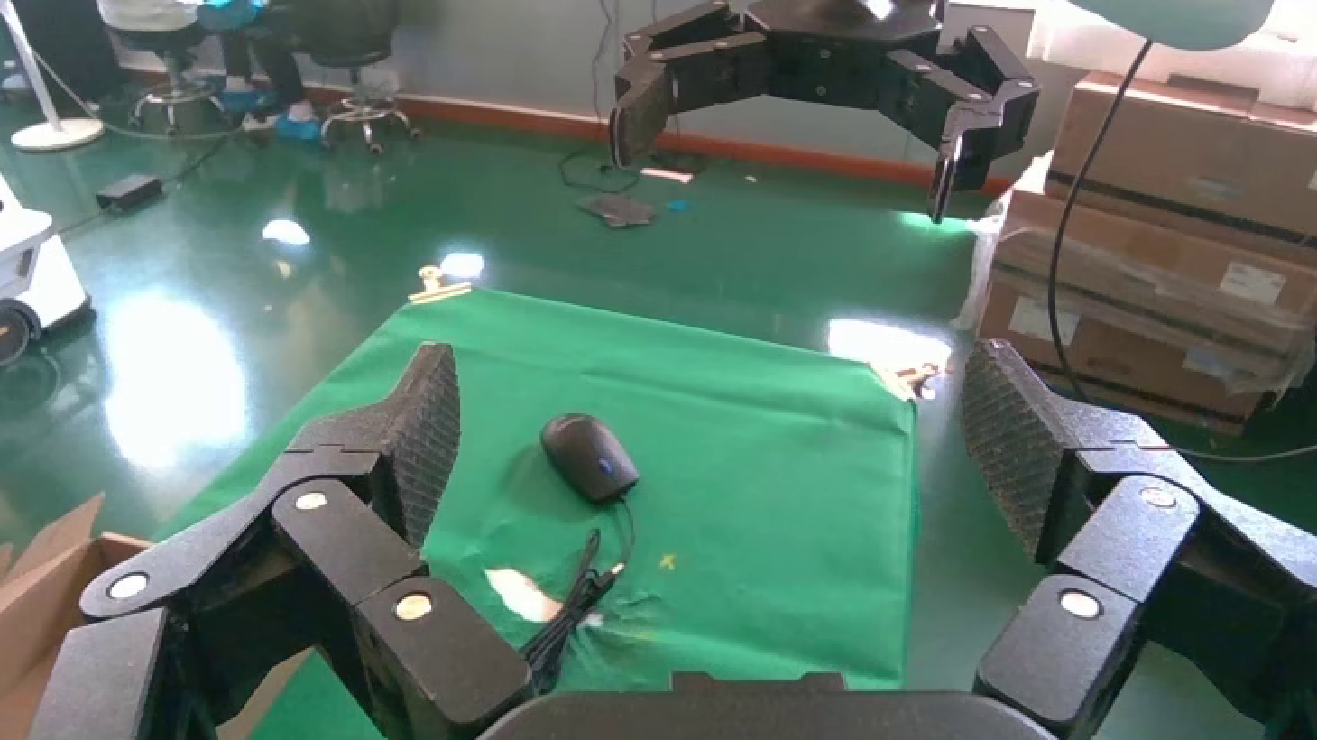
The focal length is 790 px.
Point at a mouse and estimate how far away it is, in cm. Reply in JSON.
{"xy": [585, 450], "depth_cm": 69.8}
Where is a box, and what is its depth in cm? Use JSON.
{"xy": [1290, 183], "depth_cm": 146.6}
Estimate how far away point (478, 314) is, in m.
0.929
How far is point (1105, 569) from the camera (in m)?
0.091
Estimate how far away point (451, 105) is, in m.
3.322
